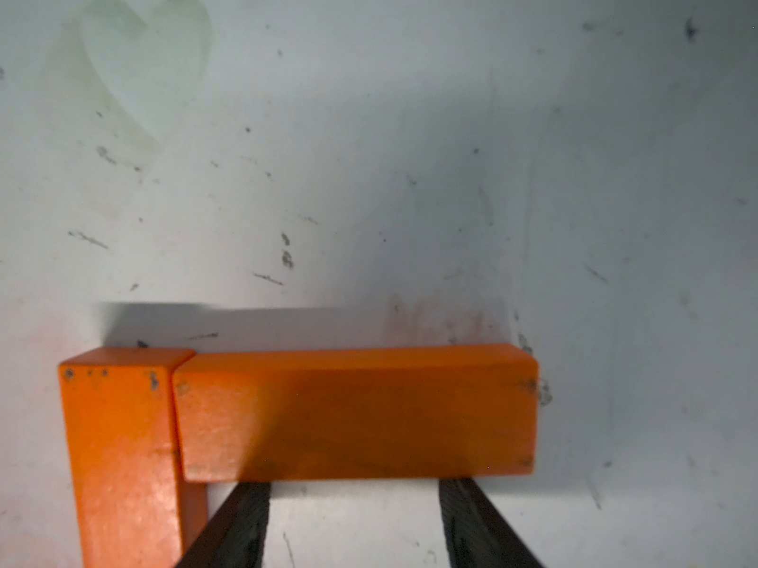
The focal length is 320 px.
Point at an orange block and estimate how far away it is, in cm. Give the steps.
Pixel: (431, 411)
Edges: (177, 420), (536, 409)
Size in the image = √((536 − 177)² + (420 − 409)²) = 359 px
Actual size ≈ 8.8 cm
Distance = focal length × actual size ÷ size in the image = 320 × 8.8 ÷ 359 = 7.8 cm
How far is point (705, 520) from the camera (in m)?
0.096
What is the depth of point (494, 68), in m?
0.081
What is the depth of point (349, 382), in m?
0.077
